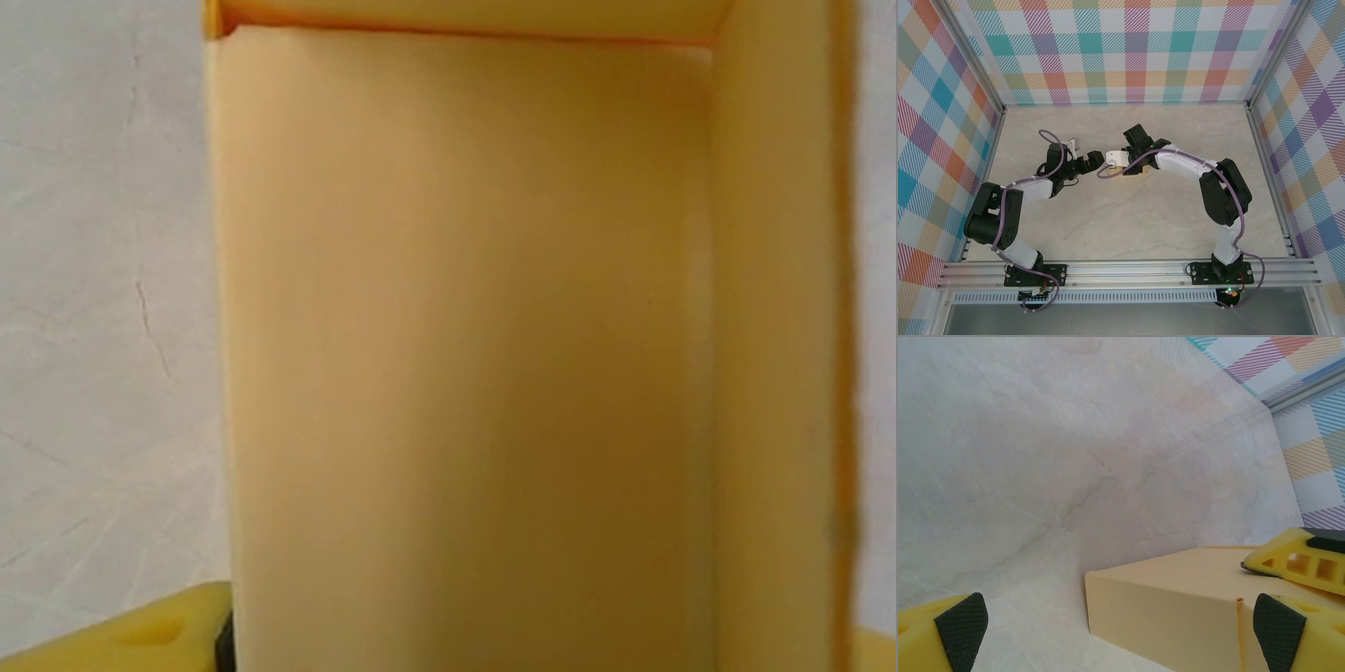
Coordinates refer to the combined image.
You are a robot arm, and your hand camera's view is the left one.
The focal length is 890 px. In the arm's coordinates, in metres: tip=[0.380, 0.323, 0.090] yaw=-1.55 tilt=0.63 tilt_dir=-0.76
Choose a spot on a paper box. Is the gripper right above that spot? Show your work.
Paper box: at (492, 344)
Going straight down, the gripper lands at: (471, 637)
Offset right in the image ≈ -0.010 m, after correcting for the viewing angle (in raw pixels, the point is right of the landing spot)
Offset up in the image ≈ 0.032 m
Image right, in the arm's axes = (cos(yaw), sin(yaw)) = (cos(-1.55), sin(-1.55)) = (0.021, -1.000)
Image up, in the arm's axes = (-sin(yaw), cos(yaw)) = (1.000, 0.021)
Move = offset right × image right + offset up × image up = -0.010 × (0.021, -1.000) + 0.032 × (1.000, 0.021) = (0.032, 0.011) m
New position = tip + move = (0.380, 0.323) + (0.032, 0.011) = (0.412, 0.334) m
Distance to move = √(0.032² + 0.011²) = 0.034 m
Lined up (within 0.02 m)? 0.034 ≥ 0.02, so no
